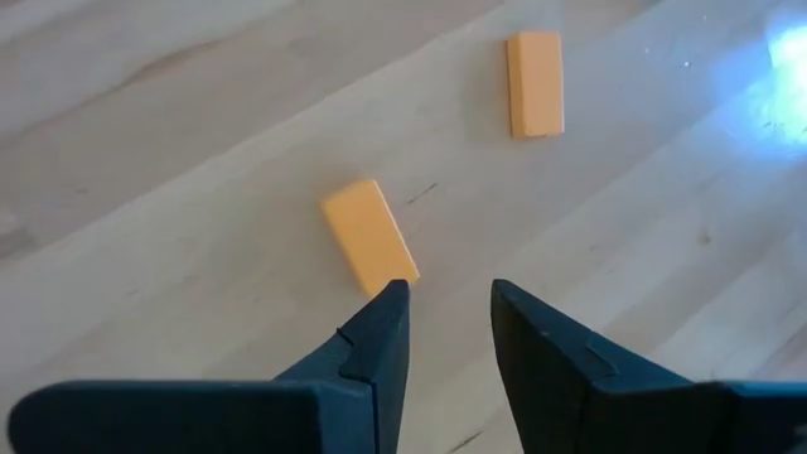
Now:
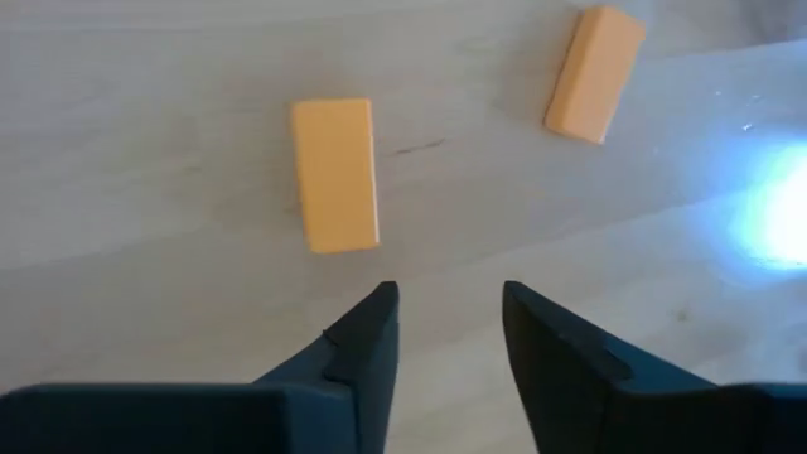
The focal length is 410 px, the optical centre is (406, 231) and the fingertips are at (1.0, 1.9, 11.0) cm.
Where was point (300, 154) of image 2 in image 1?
[340, 237]
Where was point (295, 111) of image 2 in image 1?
[326, 209]
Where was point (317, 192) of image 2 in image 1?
[361, 257]
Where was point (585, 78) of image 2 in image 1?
[528, 90]
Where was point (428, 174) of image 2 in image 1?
[437, 210]
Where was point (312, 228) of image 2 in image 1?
[365, 283]
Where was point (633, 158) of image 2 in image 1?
[597, 129]
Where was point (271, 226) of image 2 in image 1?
[337, 293]
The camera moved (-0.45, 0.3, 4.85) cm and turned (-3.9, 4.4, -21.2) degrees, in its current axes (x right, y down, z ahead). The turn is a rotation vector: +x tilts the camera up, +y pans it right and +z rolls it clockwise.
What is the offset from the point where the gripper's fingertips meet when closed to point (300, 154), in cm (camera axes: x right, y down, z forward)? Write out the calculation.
Match in image 1: (340, 237)
Lens distortion: small
Without the rotation = (340, 237) rotated by (3.9, -4.4, 21.2) degrees = (315, 179)
Parallax in y = 179 - 154 = 25 px
Pixels from centre = 179 - 231 = -52 px
Depth = (focal length × move down - pixels from centre × move ahead) / parallax = (410 × 0.3 - (-52) × 4.85) / 25 = (123 - (-252.2)) / 25 = 375.2 / 25 = 15.0 cm
Right of the camera = (x - centre x) × depth / focal length = (300 - 406) × 15.0 / 410 = -3.9 cm
Down from the camera = (y - centre y) × depth / focal length = (154 - 231) × 15.0 / 410 = -2.8 cm
From the fingertips = (right, down, depth) - fingertips = (-3.9, -2.8, 15.0) - (1.0, 1.9, 11.0) = (-4.9, -4.7, 4.0) cm
Would the fingertips close on that exact spot? no
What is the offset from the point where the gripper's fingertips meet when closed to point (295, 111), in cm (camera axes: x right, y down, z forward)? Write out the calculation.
Match in image 1: (326, 209)
Lens distortion: small
Without the rotation = (326, 209) rotated by (3.9, -4.4, 21.2) degrees = (312, 147)
Parallax in y = 147 - 111 = 36 px
Pixels from centre = 147 - 231 = -84 px
Depth = (focal length × move down - pixels from centre × move ahead) / parallax = (410 × 0.3 - (-84) × 4.85) / 36 = (123 - (-407.4)) / 36 = 530.4 / 36 = 14.7 cm
Right of the camera = (x - centre x) × depth / focal length = (295 - 406) × 14.7 / 410 = -4.0 cm
Down from the camera = (y - centre y) × depth / focal length = (111 - 231) × 14.7 / 410 = -4.3 cm
From the fingertips = (right, down, depth) - fingertips = (-4.0, -4.3, 14.7) - (1.0, 1.9, 11.0) = (-5.0, -6.2, 3.7) cm
Would the fingertips close on that exact spot? no
